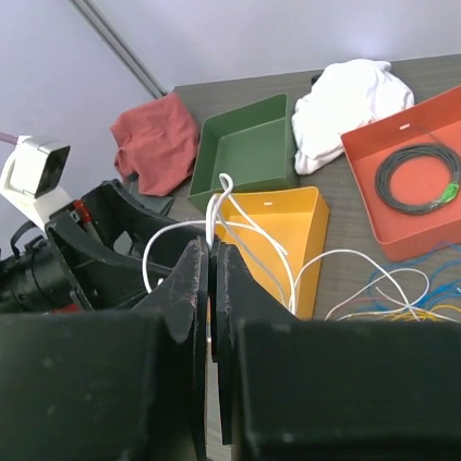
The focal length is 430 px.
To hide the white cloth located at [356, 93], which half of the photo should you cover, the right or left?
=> right
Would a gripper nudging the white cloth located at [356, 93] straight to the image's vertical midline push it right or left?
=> left
